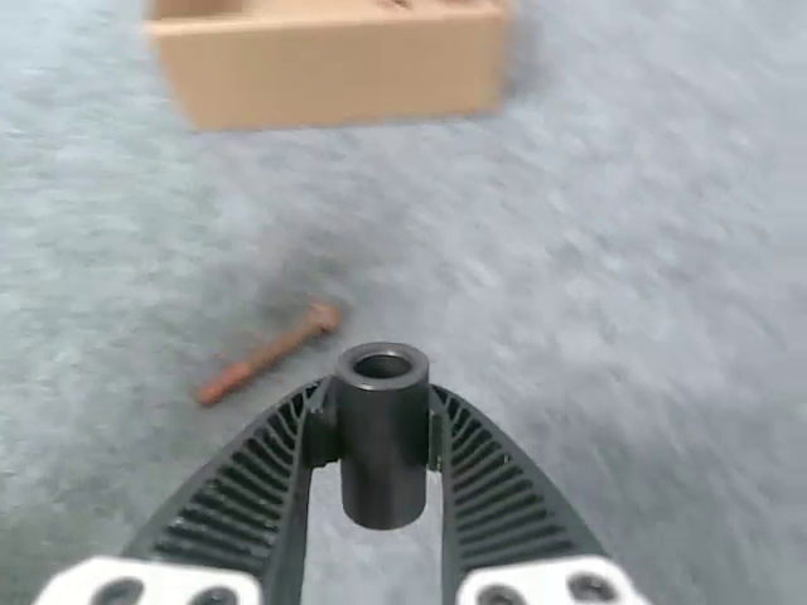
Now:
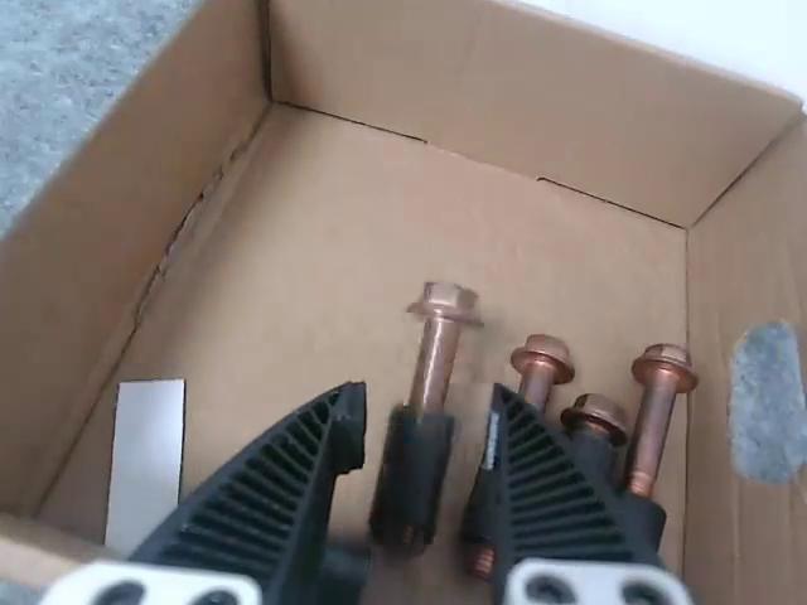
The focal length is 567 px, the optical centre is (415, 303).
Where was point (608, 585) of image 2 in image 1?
on the gripper
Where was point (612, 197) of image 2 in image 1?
out of view
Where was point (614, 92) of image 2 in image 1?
out of view
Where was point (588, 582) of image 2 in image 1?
on the gripper
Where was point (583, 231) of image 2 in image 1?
out of view
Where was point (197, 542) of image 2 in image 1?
on the gripper
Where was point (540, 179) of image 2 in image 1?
out of view
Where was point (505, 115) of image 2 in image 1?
out of view
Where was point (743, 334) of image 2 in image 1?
out of view
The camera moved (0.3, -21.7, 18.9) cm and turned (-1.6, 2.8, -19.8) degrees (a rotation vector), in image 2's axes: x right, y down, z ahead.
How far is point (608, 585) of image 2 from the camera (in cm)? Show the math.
Match in image 1: it moves with the camera, so can't triangulate
Depth by eye ≈ 7.5 cm
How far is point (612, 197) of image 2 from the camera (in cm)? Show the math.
Match in image 1: out of view, so can't triangulate
Depth by eye ≈ 23.7 cm
